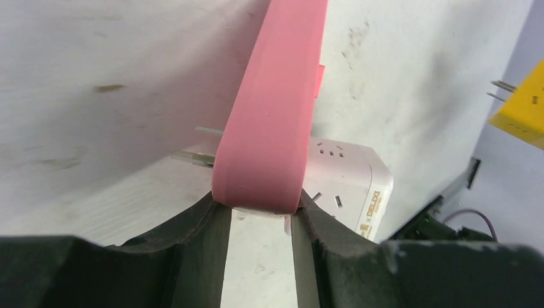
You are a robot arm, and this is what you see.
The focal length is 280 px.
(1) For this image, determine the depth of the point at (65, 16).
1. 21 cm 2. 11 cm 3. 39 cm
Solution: 2
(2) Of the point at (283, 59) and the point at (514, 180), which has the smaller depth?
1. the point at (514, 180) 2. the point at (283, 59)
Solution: 2
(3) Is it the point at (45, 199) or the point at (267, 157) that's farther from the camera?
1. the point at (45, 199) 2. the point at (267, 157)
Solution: 1
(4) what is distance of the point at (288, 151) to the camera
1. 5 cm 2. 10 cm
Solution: 2
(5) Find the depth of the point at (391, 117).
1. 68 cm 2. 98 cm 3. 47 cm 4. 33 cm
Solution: 4
